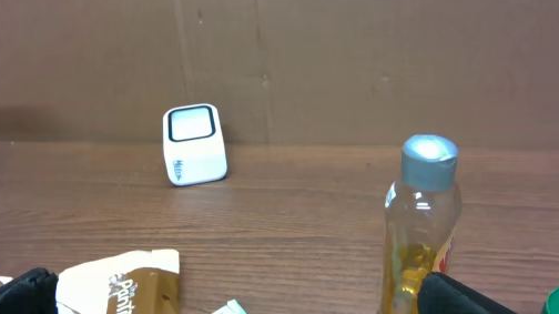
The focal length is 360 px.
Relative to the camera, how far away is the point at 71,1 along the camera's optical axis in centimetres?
62.0

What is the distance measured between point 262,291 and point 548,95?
48.1 cm

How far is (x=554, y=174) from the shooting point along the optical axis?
0.495 m

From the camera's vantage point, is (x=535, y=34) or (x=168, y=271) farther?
(x=535, y=34)

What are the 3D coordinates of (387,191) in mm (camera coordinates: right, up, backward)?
(141, -45, -489)

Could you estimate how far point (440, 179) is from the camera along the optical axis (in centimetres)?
21.9

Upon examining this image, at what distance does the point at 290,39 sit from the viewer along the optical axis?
571 mm

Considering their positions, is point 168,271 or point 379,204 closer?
point 168,271

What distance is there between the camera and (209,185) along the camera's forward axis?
532mm

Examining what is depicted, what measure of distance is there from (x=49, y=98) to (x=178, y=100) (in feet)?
1.025

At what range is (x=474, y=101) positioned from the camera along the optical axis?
21.81 inches

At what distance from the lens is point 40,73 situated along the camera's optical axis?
706 millimetres

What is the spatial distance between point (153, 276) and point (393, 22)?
1.513 ft

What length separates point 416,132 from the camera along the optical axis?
0.594m

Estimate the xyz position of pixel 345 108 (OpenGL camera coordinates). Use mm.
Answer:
(106, 80, -600)

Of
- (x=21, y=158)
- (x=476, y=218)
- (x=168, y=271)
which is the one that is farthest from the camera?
(x=21, y=158)

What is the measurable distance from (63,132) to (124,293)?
0.601 m

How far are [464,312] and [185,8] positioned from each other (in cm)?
60.8

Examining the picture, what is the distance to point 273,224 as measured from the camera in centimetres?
43.5

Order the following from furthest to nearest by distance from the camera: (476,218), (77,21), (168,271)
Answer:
(77,21) → (476,218) → (168,271)

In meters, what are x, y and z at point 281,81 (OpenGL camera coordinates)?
(0.001, 0.126, -0.604)

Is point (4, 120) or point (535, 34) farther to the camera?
point (4, 120)

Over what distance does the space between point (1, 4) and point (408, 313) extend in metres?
0.853
